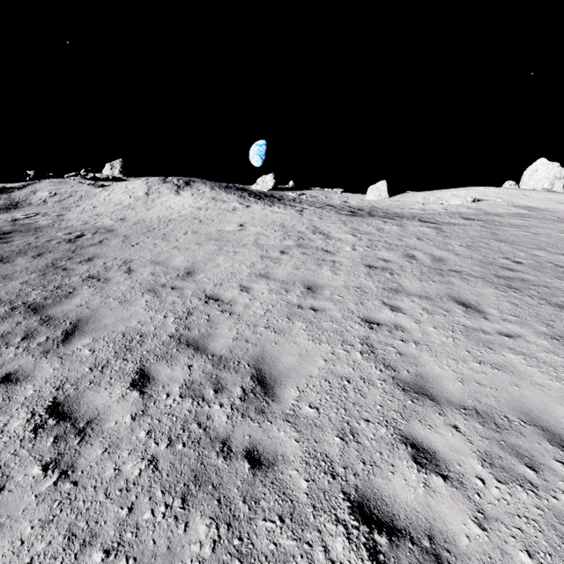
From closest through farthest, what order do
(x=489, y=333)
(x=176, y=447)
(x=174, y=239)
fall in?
(x=176, y=447) < (x=489, y=333) < (x=174, y=239)

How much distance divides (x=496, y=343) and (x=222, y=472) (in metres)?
5.72

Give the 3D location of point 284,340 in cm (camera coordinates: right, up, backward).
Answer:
(5, -120, -577)

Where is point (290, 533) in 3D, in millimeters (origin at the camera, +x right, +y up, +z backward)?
(79, -2384, -2672)

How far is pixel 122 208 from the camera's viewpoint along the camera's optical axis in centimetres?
2255

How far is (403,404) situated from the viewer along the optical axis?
4.21m

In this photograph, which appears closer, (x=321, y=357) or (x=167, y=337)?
(x=321, y=357)

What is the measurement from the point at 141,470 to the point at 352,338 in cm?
418

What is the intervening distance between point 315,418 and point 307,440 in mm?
383

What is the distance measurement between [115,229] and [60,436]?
47.4 ft

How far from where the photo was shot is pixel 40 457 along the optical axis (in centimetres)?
324

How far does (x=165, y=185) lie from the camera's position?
1188 inches

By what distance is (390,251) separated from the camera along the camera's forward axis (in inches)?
475

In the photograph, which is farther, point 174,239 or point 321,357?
point 174,239

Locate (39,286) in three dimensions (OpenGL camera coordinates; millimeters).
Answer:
(-6696, -134, -7777)

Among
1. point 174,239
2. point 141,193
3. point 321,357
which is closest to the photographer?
point 321,357

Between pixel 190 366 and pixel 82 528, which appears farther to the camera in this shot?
pixel 190 366

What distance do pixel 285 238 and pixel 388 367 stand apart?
1034cm

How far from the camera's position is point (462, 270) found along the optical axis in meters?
9.75

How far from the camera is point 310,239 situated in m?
14.4

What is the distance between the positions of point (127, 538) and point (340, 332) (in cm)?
459

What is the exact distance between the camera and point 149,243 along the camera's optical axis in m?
13.0

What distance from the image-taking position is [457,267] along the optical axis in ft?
33.1
